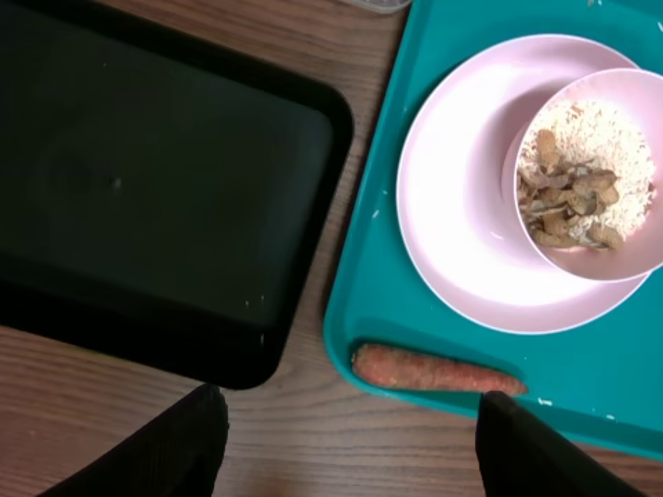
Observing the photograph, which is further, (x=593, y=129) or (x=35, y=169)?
(x=35, y=169)

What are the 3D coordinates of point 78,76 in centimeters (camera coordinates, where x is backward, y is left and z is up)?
(-28.1, 15.5, 10.5)

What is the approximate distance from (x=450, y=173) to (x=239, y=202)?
0.451 ft

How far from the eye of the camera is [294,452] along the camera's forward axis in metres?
0.324

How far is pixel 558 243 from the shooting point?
0.916 ft

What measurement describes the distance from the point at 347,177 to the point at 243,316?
116 millimetres

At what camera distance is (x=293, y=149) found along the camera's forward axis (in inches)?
11.37

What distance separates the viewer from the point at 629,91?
24.5 centimetres

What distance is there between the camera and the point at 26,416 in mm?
316

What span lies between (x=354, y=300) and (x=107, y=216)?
169mm

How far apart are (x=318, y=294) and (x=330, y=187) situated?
0.240ft

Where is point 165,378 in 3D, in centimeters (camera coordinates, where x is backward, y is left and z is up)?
(-31.4, 11.4, -9.0)

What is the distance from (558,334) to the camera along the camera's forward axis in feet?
1.018

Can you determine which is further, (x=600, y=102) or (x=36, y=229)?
(x=36, y=229)

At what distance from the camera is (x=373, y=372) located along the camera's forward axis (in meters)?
0.286

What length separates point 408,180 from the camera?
28.0 centimetres

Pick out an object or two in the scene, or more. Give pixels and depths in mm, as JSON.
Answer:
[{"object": "carrot stick", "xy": [435, 372], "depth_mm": 290}]
